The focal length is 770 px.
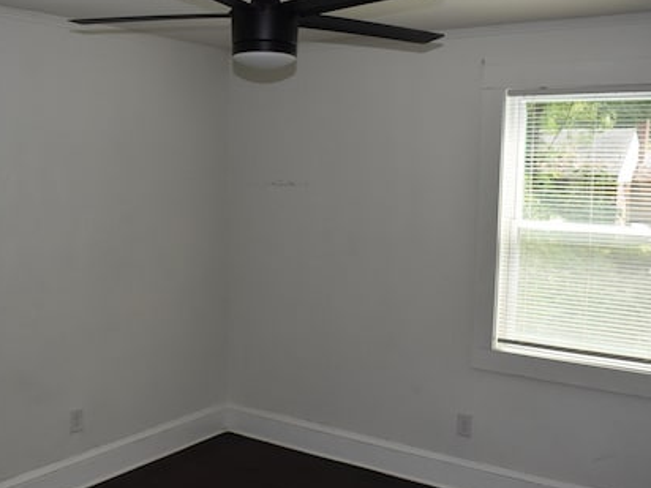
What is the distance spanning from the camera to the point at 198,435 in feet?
15.5

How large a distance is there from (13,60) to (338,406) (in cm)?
259

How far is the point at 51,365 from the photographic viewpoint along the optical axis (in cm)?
384

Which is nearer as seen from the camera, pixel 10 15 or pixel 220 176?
pixel 10 15

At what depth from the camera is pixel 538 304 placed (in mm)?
3960

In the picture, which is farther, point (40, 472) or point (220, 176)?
point (220, 176)

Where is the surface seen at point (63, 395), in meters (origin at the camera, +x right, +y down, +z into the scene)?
(-1.36, 0.79, 3.91)

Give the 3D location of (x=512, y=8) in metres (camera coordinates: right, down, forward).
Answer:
(0.82, -1.04, 3.49)

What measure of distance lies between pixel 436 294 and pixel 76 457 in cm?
210

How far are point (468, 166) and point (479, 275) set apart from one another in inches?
22.3

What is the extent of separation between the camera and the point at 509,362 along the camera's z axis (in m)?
4.01

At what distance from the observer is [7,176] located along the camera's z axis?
3.55 m

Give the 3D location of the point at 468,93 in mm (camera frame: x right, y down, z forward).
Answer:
(730, -770, 4029)

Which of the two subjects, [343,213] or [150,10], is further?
[343,213]

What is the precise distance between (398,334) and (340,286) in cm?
44

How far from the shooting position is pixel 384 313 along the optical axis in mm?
4358

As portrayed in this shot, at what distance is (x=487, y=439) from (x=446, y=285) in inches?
33.0

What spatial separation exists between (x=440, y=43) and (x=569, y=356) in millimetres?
1717

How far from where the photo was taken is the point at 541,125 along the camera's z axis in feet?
12.8

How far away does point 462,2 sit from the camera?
3356 mm

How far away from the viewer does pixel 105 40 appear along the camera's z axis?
3.96 meters
